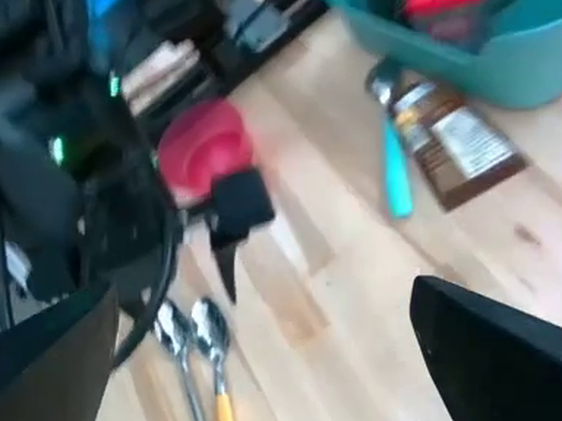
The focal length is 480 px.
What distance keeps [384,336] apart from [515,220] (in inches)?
5.73

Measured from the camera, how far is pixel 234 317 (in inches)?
18.81

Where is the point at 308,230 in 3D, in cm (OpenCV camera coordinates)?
(2.6, 2.0, 48.9)

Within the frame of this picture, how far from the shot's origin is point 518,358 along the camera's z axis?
78 mm

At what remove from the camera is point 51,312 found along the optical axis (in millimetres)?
82

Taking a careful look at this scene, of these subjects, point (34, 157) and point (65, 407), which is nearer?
point (65, 407)

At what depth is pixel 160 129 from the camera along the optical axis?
594 millimetres

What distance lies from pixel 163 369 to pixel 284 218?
0.203m

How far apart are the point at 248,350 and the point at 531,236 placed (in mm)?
264

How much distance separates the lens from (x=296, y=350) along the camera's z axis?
0.438 metres

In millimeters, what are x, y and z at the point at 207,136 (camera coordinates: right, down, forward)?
(-93, -92, 589)

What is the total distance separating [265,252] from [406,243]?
5.51 inches

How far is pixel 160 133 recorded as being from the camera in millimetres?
593

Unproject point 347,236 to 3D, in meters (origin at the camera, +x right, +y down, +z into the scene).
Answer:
(0.063, 0.025, 0.469)

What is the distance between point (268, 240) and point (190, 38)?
0.246m

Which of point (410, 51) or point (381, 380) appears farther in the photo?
point (410, 51)

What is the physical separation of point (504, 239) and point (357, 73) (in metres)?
0.246

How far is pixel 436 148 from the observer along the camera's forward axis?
1.509ft

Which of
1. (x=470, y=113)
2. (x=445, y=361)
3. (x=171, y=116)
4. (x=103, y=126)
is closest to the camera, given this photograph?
(x=445, y=361)

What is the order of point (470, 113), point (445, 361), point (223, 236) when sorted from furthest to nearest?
1. point (470, 113)
2. point (223, 236)
3. point (445, 361)

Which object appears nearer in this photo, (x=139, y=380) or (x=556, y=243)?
(x=556, y=243)

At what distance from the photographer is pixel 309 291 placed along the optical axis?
1.504 feet

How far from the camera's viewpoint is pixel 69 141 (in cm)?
23.1
